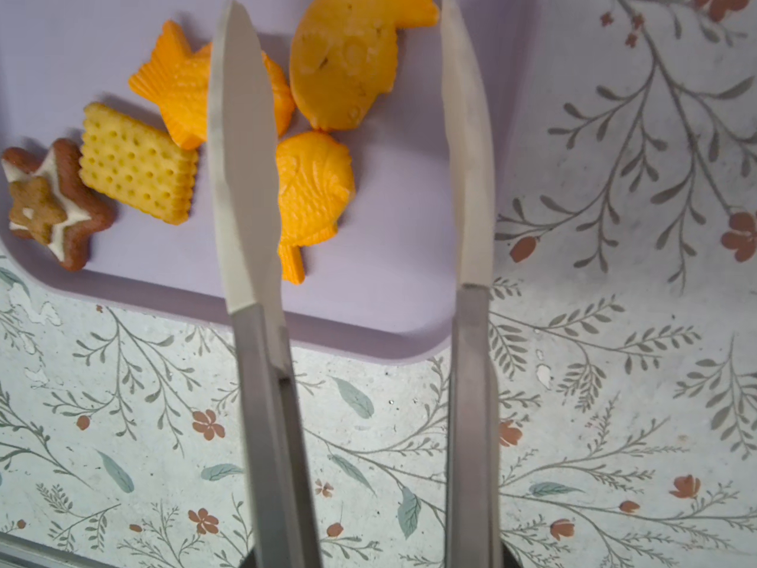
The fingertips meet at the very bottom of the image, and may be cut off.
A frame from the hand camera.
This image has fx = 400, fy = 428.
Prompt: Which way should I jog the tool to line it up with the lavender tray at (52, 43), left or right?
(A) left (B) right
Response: (A)

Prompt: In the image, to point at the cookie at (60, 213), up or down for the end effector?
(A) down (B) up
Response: (B)

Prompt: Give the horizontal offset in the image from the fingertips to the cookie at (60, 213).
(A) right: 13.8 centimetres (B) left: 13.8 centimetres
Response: (B)

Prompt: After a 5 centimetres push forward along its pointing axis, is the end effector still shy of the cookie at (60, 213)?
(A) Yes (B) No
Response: (A)

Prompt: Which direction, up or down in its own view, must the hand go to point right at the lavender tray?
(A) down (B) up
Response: (B)

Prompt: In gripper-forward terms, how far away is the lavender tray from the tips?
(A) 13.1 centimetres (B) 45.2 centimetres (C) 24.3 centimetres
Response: (A)

